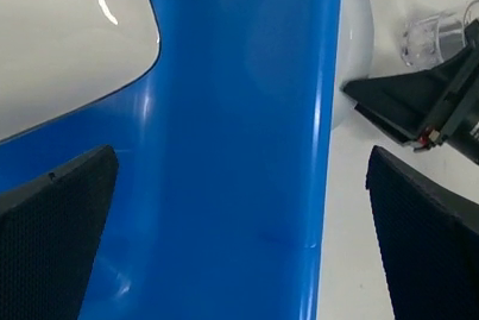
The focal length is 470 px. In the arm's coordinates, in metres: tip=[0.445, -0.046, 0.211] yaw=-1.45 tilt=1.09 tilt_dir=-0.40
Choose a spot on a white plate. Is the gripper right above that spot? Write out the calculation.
White plate: at (16, 18)
Going straight down, the gripper lands at: (39, 124)
Gap right in the picture ≈ -0.027 m
Gap up in the picture ≈ 0.057 m
Picture right, in the arm's axes = (cos(yaw), sin(yaw)) = (cos(-1.45), sin(-1.45)) = (0.121, -0.993)
Picture up, in the arm's axes = (-sin(yaw), cos(yaw)) = (0.993, 0.121)
Move = gap right × picture right + gap up × picture up = -0.027 × (0.121, -0.993) + 0.057 × (0.993, 0.121) = (0.053, 0.034) m
Target = tip + move = (0.445, -0.046) + (0.053, 0.034) = (0.498, -0.012) m
Distance to move = √(0.053² + 0.034²) = 0.063 m
Lined up (within 0.02 m)? 0.063 ≥ 0.02, so no
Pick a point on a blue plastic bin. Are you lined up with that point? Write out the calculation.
Blue plastic bin: at (201, 293)
Going straight down, the gripper lands at: (39, 124)
Gap right in the picture ≈ 0.082 m
Gap up in the picture ≈ -0.111 m
Picture right, in the arm's axes = (cos(yaw), sin(yaw)) = (cos(-1.45), sin(-1.45)) = (0.121, -0.993)
Picture up, in the arm's axes = (-sin(yaw), cos(yaw)) = (0.993, 0.121)
Move = gap right × picture right + gap up × picture up = 0.082 × (0.121, -0.993) + (-0.111) × (0.993, 0.121) = (-0.100, -0.095) m
Target = tip + move = (0.445, -0.046) + (-0.100, -0.095) = (0.345, -0.141) m
Distance to move = √((-0.100)² + (-0.095)²) = 0.138 m
Lined up (within 0.02 m)? 0.138 ≥ 0.02, so no
